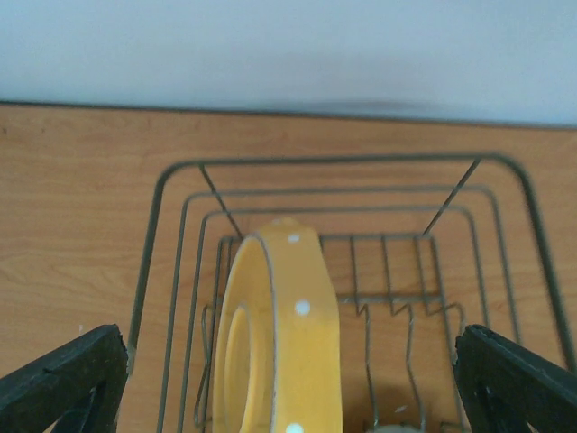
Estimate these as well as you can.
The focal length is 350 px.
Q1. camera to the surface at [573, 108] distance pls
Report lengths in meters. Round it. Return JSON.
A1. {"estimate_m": 0.36}

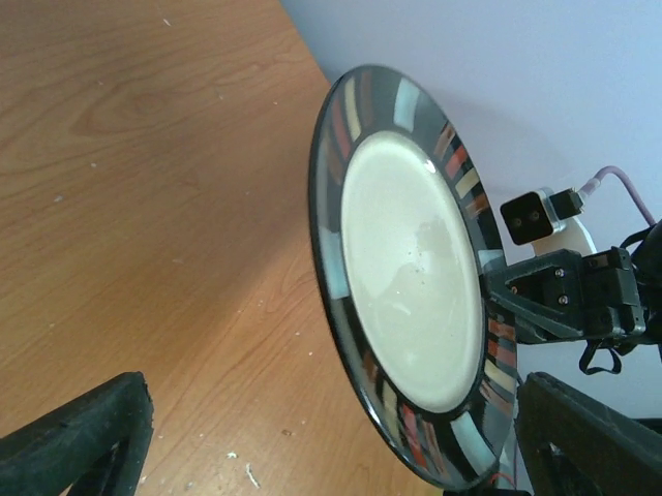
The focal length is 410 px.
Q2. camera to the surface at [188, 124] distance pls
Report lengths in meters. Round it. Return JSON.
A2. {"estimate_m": 0.35}

